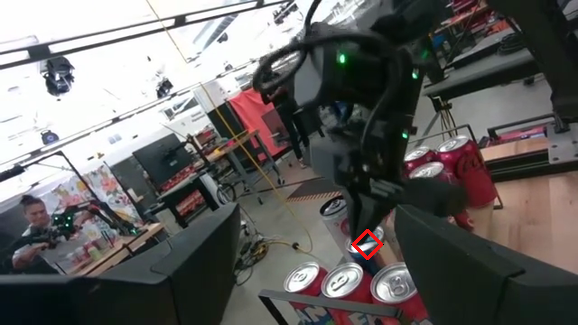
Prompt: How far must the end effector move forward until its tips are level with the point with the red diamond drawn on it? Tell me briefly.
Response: 8.5 inches ahead.

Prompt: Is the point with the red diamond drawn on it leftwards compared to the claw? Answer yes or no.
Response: no

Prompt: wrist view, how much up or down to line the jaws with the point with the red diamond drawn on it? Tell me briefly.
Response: Just 6.5 inches down.

